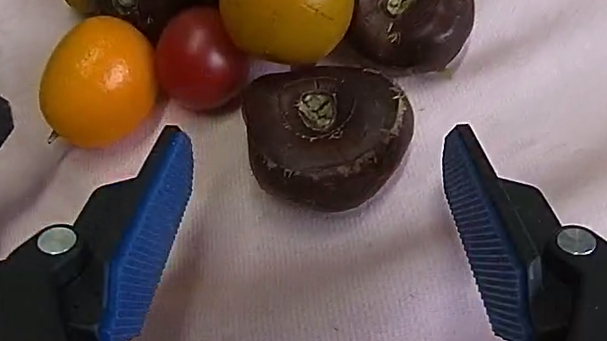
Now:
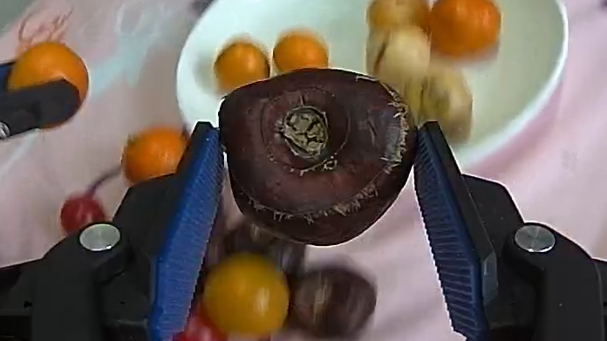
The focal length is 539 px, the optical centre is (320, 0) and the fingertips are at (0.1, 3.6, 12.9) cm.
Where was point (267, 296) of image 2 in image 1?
out of view
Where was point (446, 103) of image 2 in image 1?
out of view
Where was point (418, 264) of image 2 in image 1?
out of view
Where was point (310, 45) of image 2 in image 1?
out of view
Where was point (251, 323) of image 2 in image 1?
[296, 30]
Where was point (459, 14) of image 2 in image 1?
out of view
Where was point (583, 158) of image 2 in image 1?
out of view
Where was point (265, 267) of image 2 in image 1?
out of view
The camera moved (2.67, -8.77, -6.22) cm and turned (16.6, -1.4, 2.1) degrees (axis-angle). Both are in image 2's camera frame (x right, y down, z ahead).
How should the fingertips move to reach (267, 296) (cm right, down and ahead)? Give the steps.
Same point in image 1: out of view, so can't triangulate
Depth ≈ 19.7 cm
Right of the camera ≈ -2.2 cm
Down from the camera ≈ 12.2 cm
Offset = (right, down, depth) − fingertips = (-2.2, 12.2, 19.7) − (0.1, 3.6, 12.9) = (-2.3, 8.6, 6.8) cm
Between the fingers? no
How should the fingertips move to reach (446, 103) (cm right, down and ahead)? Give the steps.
Same point in image 1: out of view, so can't triangulate
Depth ≈ 26.8 cm
Right of the camera ≈ 6.5 cm
Down from the camera ≈ 5.3 cm
Offset = (right, down, depth) − fingertips = (6.5, 5.3, 26.8) − (0.1, 3.6, 12.9) = (6.4, 1.7, 13.9) cm
Between the fingers? no
